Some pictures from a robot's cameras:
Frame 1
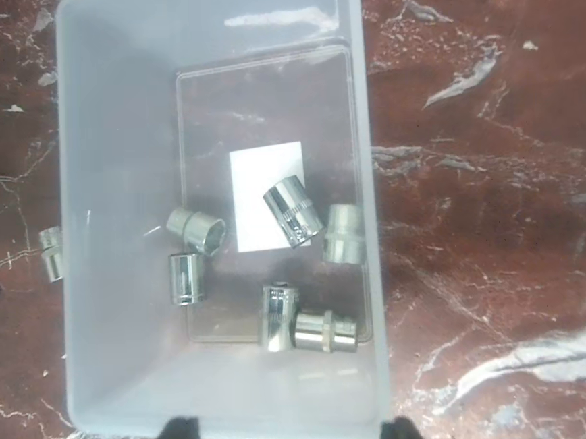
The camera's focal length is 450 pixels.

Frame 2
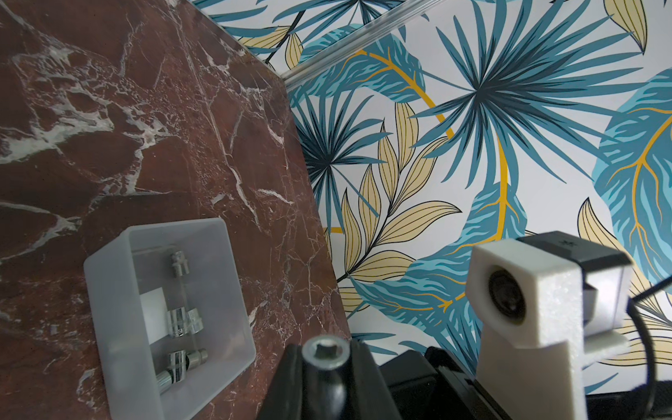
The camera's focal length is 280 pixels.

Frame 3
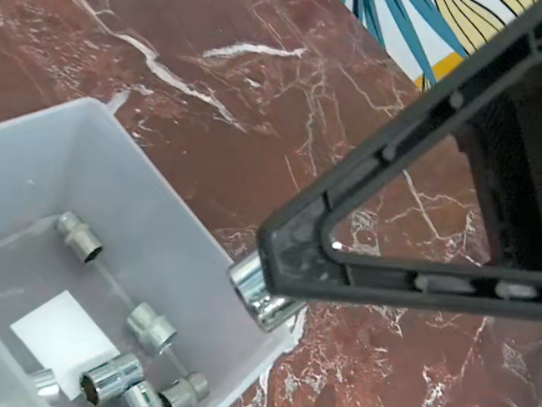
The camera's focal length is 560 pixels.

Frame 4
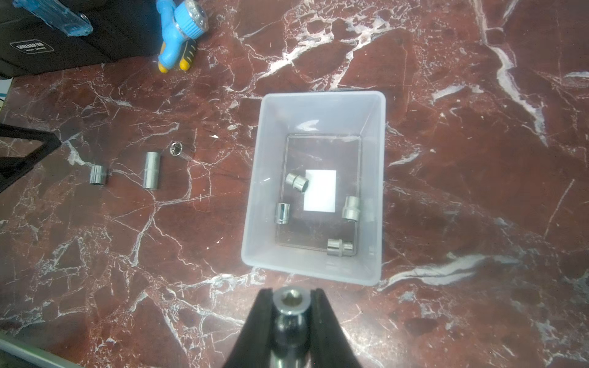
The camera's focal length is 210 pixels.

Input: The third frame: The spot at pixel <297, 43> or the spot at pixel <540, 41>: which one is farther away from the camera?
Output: spot at pixel <297, 43>
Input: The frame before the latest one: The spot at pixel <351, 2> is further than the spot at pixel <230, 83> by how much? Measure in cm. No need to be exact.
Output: 27
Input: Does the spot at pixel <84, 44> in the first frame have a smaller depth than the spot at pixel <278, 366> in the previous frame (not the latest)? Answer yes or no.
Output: yes
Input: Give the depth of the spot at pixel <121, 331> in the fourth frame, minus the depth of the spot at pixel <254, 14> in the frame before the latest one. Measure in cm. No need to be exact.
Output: -29
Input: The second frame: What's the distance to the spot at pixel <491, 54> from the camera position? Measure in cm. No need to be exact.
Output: 65
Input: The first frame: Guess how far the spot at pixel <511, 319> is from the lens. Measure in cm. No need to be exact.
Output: 19
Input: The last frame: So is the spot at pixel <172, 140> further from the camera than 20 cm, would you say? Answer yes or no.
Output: yes
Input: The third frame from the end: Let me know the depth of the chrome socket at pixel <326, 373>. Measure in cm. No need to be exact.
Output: 8
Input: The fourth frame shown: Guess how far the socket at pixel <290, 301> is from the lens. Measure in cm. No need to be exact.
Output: 8
